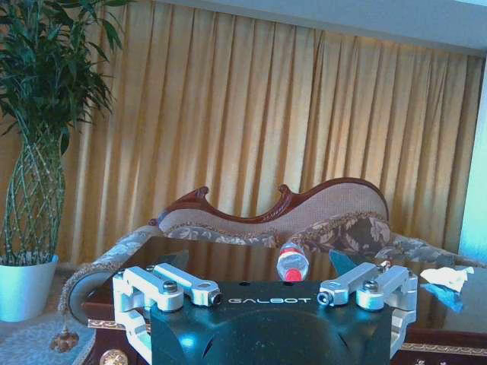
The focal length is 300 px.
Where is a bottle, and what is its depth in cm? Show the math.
Location: (291, 263)
Opposite edges: (277, 260), (309, 265)
Span in the image = √((309 − 277)² + (265 − 260)²) = 32 px
Physical span ≈ 7.2 cm
Distance = focal length × physical span ÷ span in the image = 300 × 7.2 ÷ 32 = 67.5 cm
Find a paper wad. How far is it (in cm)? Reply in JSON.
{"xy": [448, 277], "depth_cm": 74.9}
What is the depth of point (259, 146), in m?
2.639
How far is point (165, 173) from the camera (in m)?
2.576
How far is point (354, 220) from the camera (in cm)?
191.6
